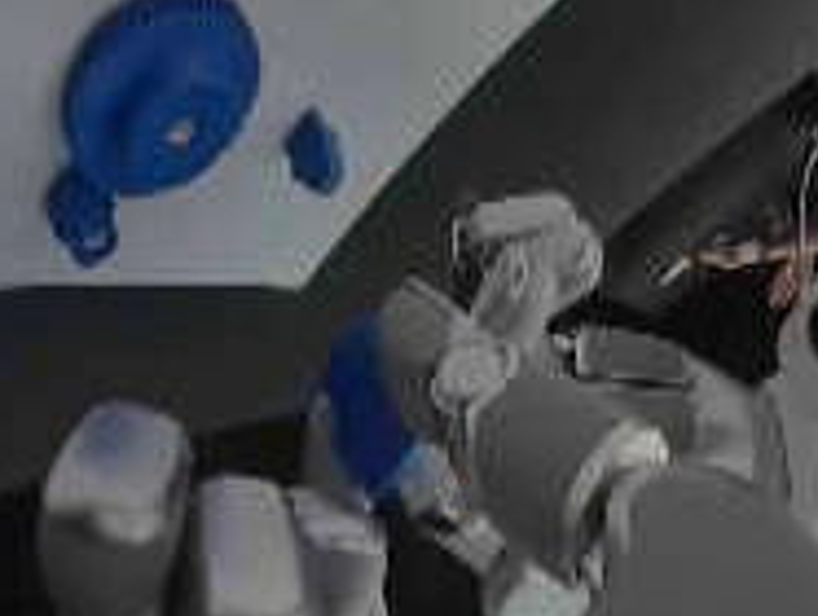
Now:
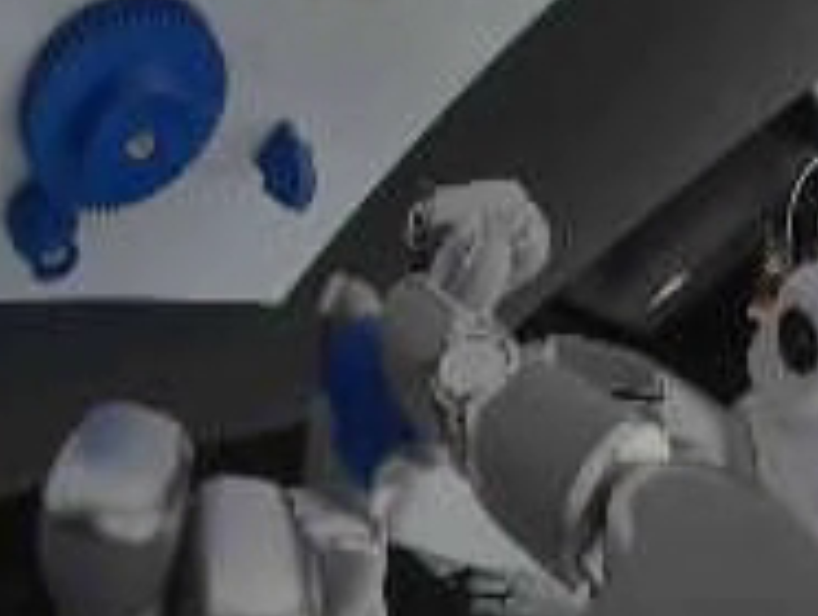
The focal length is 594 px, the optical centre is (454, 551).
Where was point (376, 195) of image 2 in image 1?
[397, 181]
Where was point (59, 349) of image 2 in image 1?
[90, 335]
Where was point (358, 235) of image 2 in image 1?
[381, 222]
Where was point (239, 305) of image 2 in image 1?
[266, 288]
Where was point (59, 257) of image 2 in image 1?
[99, 241]
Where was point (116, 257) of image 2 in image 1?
[153, 241]
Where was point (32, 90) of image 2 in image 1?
[75, 80]
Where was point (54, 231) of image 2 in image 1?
[94, 215]
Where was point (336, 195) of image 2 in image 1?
[360, 180]
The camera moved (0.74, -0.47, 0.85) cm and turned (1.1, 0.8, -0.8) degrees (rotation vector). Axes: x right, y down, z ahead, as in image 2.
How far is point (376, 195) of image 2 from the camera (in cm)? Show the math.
In image 1: (397, 181)
Lens distortion: too large to triangulate
Depth: about 28.0 cm
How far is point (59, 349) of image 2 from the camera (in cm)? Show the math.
In image 1: (90, 335)
Lens distortion: too large to triangulate
Depth: about 21.9 cm
